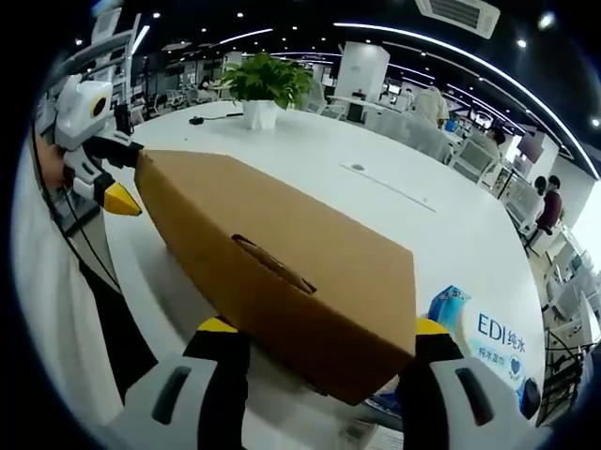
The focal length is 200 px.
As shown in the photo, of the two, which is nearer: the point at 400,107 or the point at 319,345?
the point at 319,345

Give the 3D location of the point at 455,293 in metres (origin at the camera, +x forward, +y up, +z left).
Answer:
(0.134, -0.057, -0.122)

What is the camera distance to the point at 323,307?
0.063 metres

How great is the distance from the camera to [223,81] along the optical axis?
0.552m

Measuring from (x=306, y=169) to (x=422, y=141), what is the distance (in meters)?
0.986

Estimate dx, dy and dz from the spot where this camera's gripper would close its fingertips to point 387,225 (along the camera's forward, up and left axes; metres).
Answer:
(0.239, 0.062, -0.127)

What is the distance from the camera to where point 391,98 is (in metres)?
4.472

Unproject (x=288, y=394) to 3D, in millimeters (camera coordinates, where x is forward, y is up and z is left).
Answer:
(146, -167, 27)

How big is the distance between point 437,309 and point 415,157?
0.839 meters

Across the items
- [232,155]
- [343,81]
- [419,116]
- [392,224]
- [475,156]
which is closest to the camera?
[392,224]

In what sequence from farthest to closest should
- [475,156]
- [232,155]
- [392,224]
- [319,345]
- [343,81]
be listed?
1. [343,81]
2. [475,156]
3. [232,155]
4. [392,224]
5. [319,345]

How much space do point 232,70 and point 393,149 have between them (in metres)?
0.758

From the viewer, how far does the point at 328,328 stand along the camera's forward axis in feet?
0.203

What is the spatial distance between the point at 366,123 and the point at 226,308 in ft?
10.685

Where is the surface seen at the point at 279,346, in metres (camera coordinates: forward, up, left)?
(0.072, -0.050, 0.015)

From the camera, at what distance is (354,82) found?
13.425 feet

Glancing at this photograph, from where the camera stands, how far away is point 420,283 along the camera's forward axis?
0.273m

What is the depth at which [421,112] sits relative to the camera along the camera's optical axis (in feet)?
6.216

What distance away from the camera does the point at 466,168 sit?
1785mm

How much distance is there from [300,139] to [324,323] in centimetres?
70.0

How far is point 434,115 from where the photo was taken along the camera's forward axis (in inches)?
71.81

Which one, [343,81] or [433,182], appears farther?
[343,81]

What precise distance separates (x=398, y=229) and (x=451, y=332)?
0.914 feet

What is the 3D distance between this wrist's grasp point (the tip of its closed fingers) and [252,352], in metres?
0.119

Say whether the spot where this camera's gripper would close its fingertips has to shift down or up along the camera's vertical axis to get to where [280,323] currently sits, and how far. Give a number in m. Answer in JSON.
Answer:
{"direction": "up", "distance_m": 0.018}

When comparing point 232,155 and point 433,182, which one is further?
point 433,182

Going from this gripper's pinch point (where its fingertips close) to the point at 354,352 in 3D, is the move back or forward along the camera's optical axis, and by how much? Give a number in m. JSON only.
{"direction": "back", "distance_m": 0.069}
